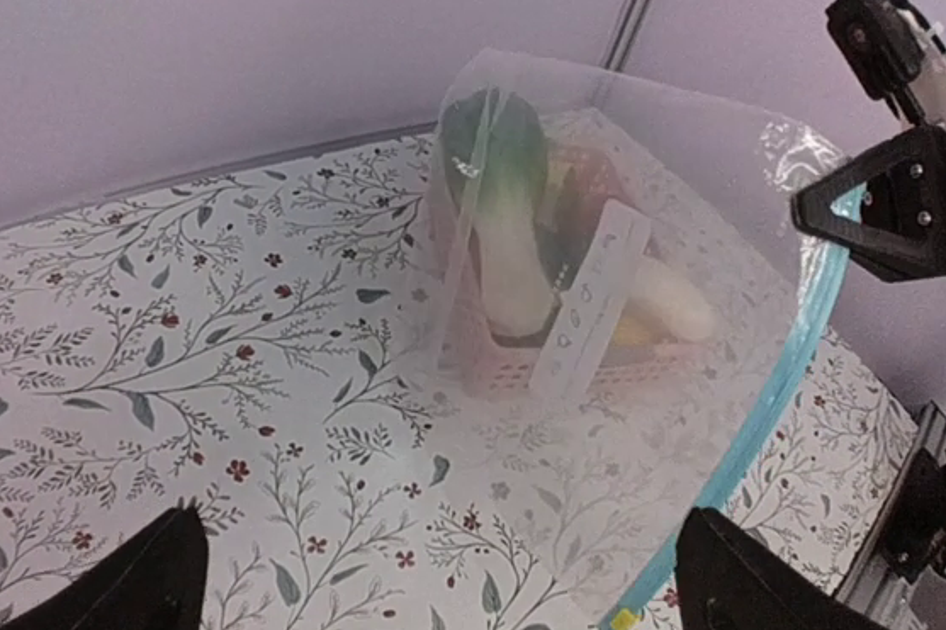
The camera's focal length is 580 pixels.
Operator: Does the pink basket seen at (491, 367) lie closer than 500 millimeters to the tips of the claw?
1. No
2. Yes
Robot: 2
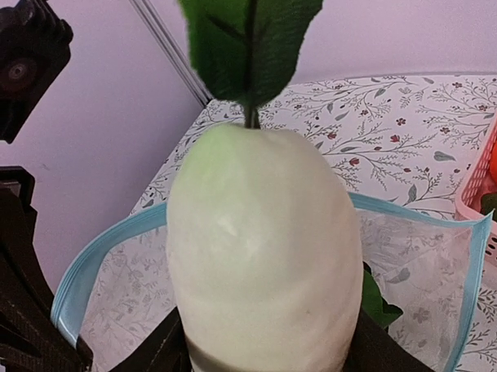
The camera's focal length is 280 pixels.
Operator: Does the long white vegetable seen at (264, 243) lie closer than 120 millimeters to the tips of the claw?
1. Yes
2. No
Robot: 1
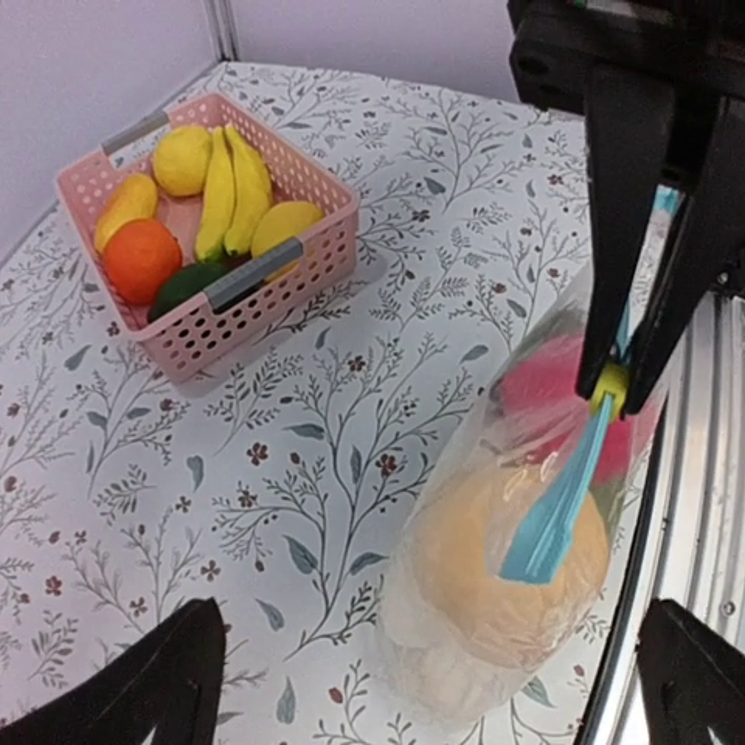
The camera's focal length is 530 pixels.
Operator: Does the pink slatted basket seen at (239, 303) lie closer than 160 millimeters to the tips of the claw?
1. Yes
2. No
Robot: 2
